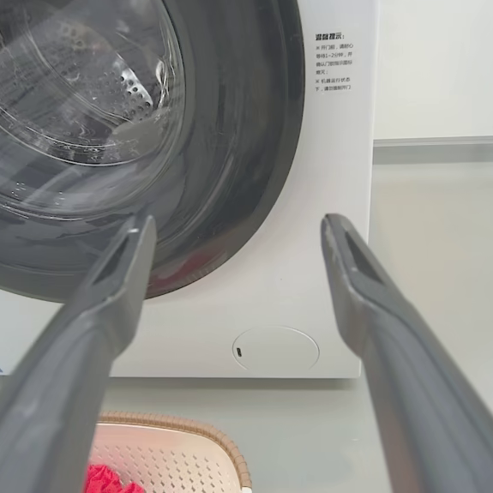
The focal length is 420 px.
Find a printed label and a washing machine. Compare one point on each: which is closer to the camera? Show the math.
Printed label: pixel (333, 50), depth ≈ 34.8 cm
Washing machine: pixel (48, 54), depth ≈ 41.7 cm
Compare the depths: 34.8 < 41.7
Closer: printed label
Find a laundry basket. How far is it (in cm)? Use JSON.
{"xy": [170, 453], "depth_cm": 45.7}
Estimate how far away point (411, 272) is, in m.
0.82
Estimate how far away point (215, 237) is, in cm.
41.8
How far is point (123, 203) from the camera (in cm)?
43.2
